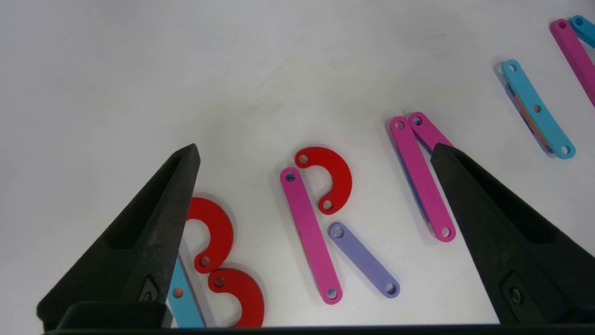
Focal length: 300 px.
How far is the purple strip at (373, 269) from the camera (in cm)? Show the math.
True size ≈ 9.0 cm
Edge pixels: (331, 225), (397, 295)
Size in pixels = sqrt((397 - 331)^2 + (295 - 225)^2) = 96 px
Depth = focal length * true size / size in pixels = 300 * 9.0 / 96 = 28.1 cm
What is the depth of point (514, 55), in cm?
33.5
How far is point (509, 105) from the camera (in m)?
0.324
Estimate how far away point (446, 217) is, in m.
0.288
